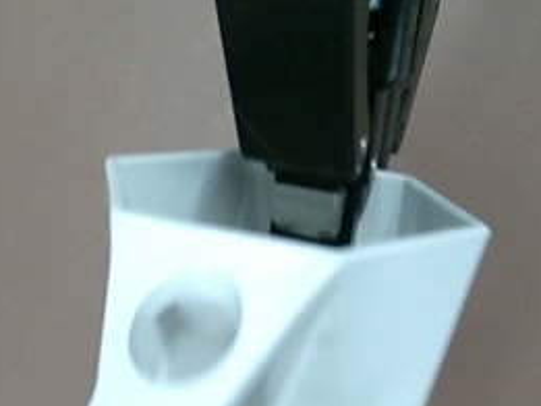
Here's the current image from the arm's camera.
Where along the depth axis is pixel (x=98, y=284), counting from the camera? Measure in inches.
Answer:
Around 21.9 inches
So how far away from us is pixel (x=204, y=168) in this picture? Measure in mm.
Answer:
Around 290 millimeters
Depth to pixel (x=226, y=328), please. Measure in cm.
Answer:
Around 23.5 centimeters
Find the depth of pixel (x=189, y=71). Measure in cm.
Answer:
Around 58.9 centimeters
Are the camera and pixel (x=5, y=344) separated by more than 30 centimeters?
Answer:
Yes
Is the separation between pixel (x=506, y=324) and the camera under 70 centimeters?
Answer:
Yes
